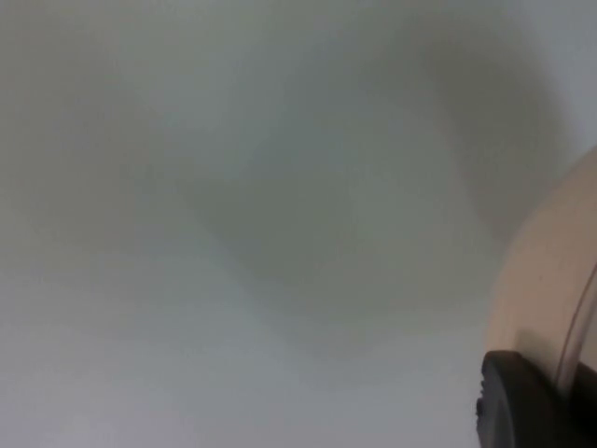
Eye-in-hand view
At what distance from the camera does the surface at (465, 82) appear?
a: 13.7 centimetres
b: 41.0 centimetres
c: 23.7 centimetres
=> c
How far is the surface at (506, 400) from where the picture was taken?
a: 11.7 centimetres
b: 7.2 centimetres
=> a
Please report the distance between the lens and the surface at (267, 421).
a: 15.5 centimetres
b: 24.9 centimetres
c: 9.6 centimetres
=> b
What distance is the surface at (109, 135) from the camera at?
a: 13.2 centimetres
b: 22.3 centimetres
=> b
